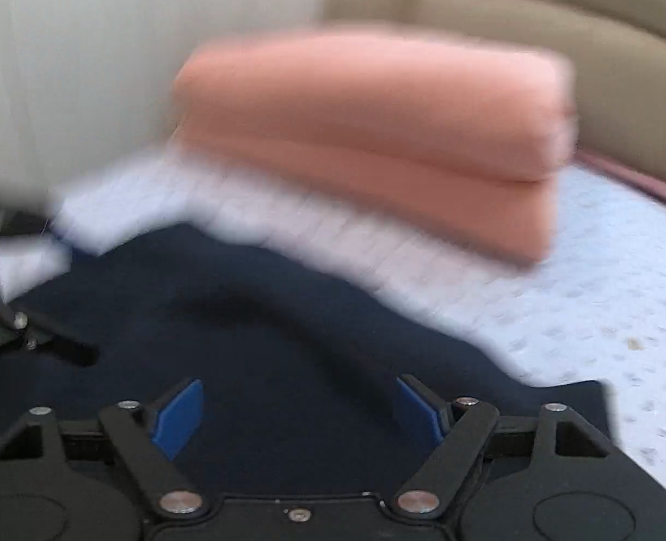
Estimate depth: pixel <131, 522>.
0.045 meters or so.
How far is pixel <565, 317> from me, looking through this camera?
Depth: 0.347 meters.
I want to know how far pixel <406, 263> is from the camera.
Its depth is about 0.419 meters.
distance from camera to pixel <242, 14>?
Somewhere near 1.353 meters.
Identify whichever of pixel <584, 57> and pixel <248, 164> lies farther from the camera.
Farther: pixel <584, 57>
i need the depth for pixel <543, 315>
About 0.350 meters.
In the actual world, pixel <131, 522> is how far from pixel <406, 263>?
Straight line: 0.390 meters.
